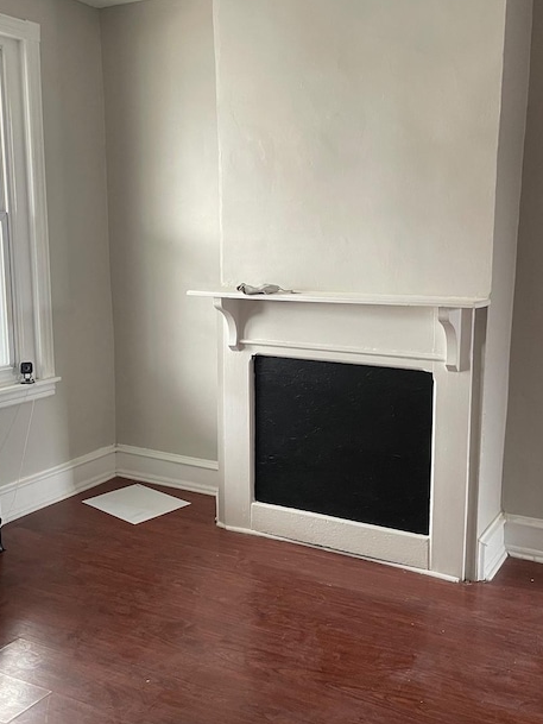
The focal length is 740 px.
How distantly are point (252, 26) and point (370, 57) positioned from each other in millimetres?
607

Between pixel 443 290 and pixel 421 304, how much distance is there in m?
0.15

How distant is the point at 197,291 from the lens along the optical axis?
341cm

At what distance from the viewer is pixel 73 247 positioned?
4102 millimetres

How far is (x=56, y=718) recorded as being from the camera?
7.50 feet

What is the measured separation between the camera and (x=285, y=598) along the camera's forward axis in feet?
9.84

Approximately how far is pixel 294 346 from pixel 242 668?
1.44 m

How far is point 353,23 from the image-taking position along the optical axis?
3084mm

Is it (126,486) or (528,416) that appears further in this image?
(126,486)

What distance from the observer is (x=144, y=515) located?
3.89 m

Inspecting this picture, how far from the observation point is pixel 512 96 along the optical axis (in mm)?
2955

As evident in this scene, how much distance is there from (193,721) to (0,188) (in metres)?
2.67

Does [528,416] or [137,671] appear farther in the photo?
[528,416]

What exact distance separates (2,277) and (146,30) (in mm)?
1546

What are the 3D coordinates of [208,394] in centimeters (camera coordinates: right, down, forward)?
(-35, 18, 411)

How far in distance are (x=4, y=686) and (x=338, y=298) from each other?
6.17ft

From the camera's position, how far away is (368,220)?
3.18 m

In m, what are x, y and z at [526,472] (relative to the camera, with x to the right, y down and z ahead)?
(1.15, 0.50, 3.33)

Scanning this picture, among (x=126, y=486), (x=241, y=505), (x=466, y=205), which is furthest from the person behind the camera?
(x=126, y=486)

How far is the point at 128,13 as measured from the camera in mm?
4009

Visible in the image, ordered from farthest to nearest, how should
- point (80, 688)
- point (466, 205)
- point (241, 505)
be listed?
point (241, 505), point (466, 205), point (80, 688)

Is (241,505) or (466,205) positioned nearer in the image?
(466,205)

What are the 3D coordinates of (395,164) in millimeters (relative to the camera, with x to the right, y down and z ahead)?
(521, -831, 3088)
